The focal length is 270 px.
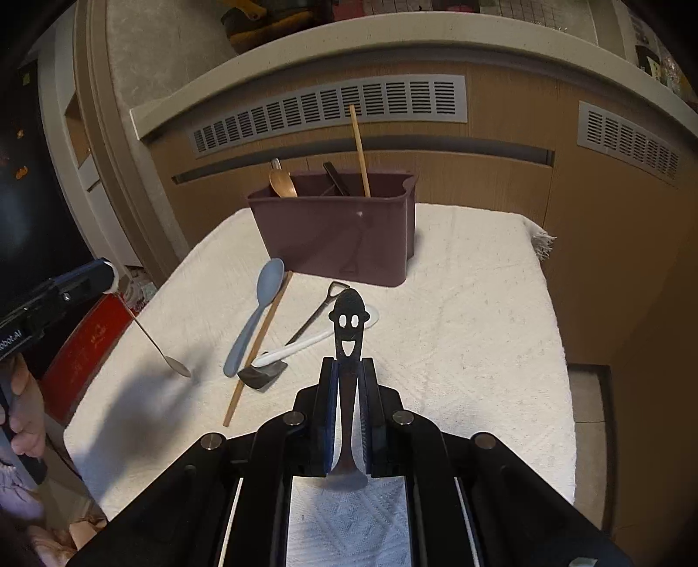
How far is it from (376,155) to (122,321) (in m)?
1.622

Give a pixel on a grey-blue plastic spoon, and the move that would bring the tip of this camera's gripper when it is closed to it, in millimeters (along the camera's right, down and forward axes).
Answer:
(258, 315), offset (-100, -14, 155)

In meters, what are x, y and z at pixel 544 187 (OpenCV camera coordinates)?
(0.329, -0.181, 0.333)

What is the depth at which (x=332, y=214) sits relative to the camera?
0.833 feet

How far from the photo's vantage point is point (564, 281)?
1.387 feet

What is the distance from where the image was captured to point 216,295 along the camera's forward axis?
0.332 m

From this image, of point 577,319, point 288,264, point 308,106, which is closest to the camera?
point 288,264

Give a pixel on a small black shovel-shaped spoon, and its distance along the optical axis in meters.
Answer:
(264, 375), 0.226 meters

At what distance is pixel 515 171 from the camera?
339 millimetres

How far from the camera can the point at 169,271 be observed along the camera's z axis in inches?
27.50

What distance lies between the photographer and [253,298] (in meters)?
0.313

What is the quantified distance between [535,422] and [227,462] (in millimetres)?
209

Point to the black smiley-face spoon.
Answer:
[347,322]

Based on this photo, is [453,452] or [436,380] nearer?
[453,452]

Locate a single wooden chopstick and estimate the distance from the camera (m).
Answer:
(258,344), 0.256 m

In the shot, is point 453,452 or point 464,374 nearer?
point 453,452

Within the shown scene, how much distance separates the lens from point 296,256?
1.039 feet

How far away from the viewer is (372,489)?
5.78 inches

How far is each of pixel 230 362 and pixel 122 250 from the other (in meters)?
1.907

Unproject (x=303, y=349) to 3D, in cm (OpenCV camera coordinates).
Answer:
(-4.2, 5.0, 24.8)

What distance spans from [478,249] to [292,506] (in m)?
0.344
